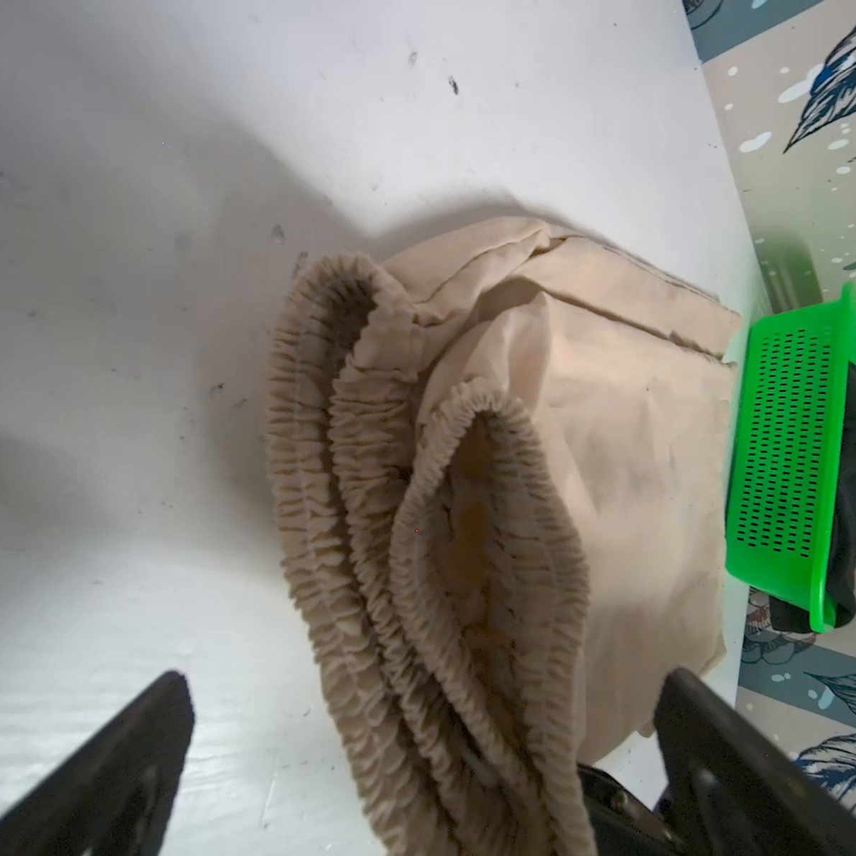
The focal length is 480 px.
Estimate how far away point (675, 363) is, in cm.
38.0
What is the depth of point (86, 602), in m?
0.117
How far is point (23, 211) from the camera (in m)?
0.105
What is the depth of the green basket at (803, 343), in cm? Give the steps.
Real size ≈ 31.1 cm
Edge pixels: (778, 598), (804, 308)
Size in pixels = √((804 − 778)² + (598 − 308)²) = 291 px
Depth = focal length × real size ÷ size in pixels = 480 × 31.1 ÷ 291 = 51.3 cm
